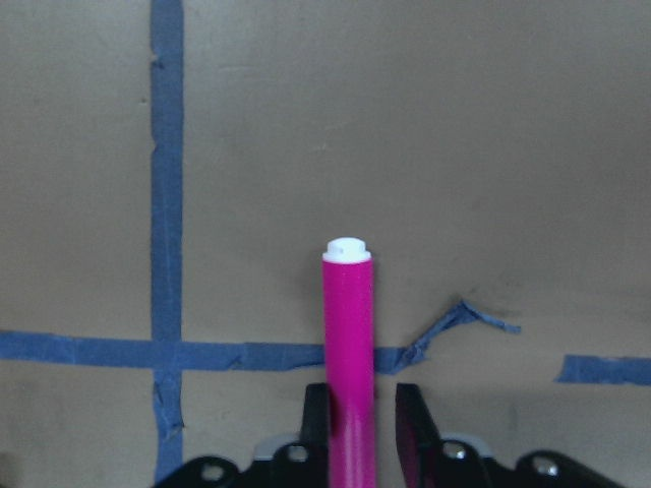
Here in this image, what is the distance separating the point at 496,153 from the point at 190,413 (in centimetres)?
13.5

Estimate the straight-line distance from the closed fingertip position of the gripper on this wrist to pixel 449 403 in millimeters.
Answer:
31

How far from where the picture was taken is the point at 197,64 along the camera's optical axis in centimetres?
14.7

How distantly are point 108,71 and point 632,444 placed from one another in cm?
21.8

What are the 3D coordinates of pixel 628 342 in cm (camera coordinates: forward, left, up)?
(16.1, -10.2, -3.5)

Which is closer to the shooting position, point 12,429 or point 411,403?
point 411,403

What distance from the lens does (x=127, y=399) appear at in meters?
0.162

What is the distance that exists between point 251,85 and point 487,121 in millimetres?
76

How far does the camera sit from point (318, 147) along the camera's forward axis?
15.1cm

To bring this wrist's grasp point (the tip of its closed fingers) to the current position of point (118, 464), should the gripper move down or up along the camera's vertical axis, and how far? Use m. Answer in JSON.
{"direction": "down", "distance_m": 0.019}

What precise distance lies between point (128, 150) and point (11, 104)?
1.54 inches

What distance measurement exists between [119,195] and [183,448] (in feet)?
0.295

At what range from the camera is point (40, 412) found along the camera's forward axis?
0.162 metres

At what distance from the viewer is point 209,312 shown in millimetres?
158

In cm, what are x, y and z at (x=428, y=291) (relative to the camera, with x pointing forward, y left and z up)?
(15.8, -3.3, -1.7)

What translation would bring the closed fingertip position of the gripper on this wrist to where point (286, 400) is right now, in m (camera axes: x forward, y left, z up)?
(0.003, 0.026, 0.005)

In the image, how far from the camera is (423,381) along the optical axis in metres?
0.162

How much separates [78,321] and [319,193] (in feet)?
0.301

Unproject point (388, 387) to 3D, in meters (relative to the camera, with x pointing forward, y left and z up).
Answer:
(0.162, -0.020, -0.051)

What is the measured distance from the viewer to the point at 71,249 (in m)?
0.154

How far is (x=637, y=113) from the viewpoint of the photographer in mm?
151

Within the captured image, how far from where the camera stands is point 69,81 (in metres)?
0.147

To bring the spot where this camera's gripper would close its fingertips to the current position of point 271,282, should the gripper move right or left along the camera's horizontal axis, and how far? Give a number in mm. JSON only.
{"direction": "left", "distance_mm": 31}
